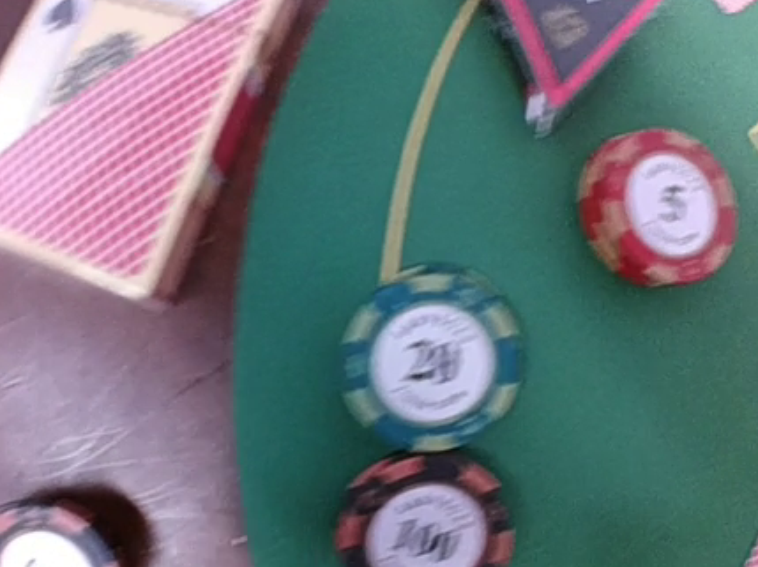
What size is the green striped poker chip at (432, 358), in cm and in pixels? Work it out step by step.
Actual span ≈ 4.3 cm
Opposite edges: (432, 264), (432, 449)
Span in pixels = 449 − 264 = 185 px
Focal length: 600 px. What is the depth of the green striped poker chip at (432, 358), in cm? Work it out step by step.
Distance = focal length × actual span / span in pixels = 600 × 4.3 / 185 = 13.9 cm
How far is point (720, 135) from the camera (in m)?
0.14
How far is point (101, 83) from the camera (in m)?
0.13
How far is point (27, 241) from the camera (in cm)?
13.1
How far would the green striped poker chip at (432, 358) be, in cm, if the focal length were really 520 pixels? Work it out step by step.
Distance = focal length × actual span / span in pixels = 520 × 4.3 / 185 = 12.1 cm
